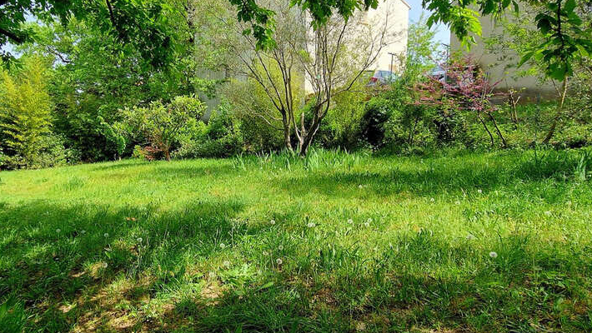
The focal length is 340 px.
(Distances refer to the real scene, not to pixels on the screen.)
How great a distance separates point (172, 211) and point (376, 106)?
26.4 ft

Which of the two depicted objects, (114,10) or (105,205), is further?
(105,205)

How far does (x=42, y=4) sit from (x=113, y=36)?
801 mm

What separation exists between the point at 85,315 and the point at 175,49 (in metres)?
2.49

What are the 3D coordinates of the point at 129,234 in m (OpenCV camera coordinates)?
(-1.97, 0.78, 3.78)

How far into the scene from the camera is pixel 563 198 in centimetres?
446

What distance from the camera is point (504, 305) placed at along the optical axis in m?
2.43

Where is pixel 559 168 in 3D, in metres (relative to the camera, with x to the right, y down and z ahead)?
(3.91, 0.00, 5.91)

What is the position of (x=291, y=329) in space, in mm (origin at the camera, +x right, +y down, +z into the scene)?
(-58, 982, 2142)

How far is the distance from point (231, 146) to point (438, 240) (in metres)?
10.7

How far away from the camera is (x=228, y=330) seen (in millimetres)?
2167

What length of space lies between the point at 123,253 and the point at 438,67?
927 cm

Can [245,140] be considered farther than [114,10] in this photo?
Yes

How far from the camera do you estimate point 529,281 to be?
8.83 ft

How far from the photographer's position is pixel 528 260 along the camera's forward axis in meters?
2.96

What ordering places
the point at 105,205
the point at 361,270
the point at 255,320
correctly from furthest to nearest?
the point at 105,205
the point at 361,270
the point at 255,320

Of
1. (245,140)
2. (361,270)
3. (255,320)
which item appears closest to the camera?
(255,320)

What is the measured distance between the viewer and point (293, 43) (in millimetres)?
7986

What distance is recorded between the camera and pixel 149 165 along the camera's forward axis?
1120cm

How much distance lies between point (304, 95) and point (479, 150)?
4.70 m

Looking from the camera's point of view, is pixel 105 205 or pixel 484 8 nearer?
pixel 484 8

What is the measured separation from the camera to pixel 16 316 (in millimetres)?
2006

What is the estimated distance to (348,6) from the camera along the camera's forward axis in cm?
319
